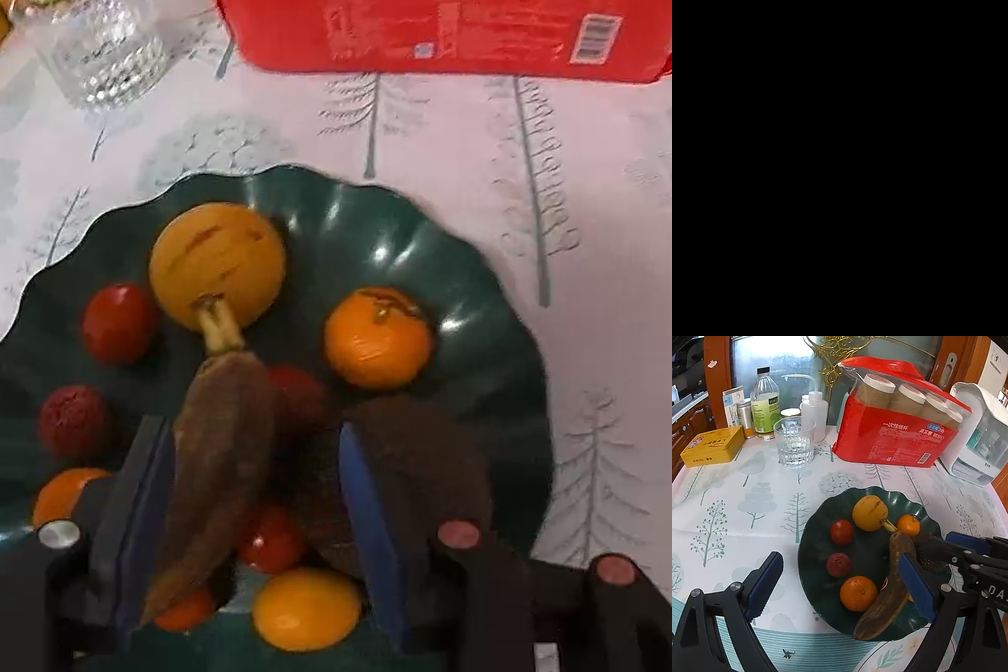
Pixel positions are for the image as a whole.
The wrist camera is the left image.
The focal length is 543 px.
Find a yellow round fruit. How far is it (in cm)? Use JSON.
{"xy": [217, 266], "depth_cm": 19.8}
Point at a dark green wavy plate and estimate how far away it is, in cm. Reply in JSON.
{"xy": [477, 301], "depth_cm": 20.0}
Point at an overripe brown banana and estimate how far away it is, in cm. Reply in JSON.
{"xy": [219, 461], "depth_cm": 15.5}
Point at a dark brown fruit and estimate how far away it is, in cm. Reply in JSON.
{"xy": [433, 461], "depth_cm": 14.5}
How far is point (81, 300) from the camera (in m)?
0.247
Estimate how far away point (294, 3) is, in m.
0.251
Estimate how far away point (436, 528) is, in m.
0.081
